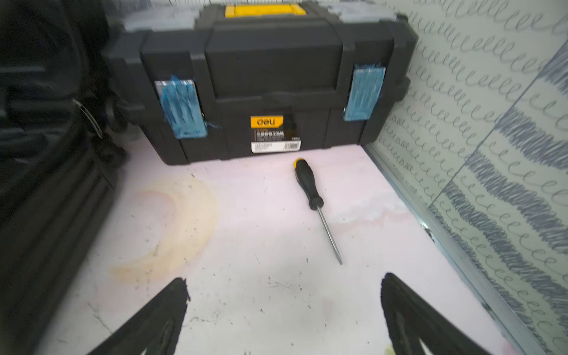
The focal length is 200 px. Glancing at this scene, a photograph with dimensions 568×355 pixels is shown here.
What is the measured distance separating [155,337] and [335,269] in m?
0.201

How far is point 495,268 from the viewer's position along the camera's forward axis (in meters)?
0.260

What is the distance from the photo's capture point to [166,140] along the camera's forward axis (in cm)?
29.7

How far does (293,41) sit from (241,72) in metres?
0.073

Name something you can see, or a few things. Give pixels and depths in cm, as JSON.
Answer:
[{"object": "screwdriver", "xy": [305, 181], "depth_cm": 30.0}]

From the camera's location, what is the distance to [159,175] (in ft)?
1.084

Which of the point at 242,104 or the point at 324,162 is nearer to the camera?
the point at 242,104

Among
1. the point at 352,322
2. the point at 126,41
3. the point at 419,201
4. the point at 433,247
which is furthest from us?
the point at 419,201

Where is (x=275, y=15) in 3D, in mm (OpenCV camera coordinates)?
(-7, -205, 277)

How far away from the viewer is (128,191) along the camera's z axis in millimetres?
309

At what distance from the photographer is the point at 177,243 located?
25.6 centimetres

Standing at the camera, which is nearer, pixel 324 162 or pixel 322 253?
pixel 322 253

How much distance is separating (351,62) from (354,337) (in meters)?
0.294

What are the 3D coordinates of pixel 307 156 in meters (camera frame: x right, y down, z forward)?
(0.048, -0.030, 0.362)

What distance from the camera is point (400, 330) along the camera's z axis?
83 millimetres

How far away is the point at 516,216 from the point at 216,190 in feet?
1.257

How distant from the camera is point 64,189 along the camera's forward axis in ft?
0.687

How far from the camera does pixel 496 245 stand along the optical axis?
254mm
